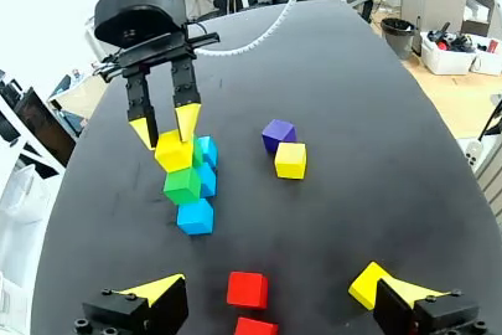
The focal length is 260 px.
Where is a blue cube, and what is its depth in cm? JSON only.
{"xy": [195, 216], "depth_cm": 26.6}
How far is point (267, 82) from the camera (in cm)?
42.5
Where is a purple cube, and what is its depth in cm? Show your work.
Pixel: (280, 132)
Endpoints: (265, 141), (293, 125)
Span in the image = √((293 - 265)² + (141 - 125)²) = 32 px
Real span ≈ 3.9 cm
Distance = focal length · real span / span in the image = 260 · 3.9 / 32 = 31.7 cm
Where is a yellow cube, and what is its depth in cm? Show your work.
Pixel: (290, 154)
Endpoints: (290, 143), (290, 178)
Span in the image = 178 - 143 = 35 px
Real span ≈ 4.0 cm
Distance = focal length · real span / span in the image = 260 · 4.0 / 35 = 29.7 cm
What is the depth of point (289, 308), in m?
0.230
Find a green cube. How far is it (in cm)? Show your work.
Pixel: (184, 184)
Endpoints: (182, 170), (182, 204)
Span in the image = 204 - 170 = 34 px
Real span ≈ 3.5 cm
Distance = focal length · real span / span in the image = 260 · 3.5 / 34 = 26.8 cm
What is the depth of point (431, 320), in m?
0.062
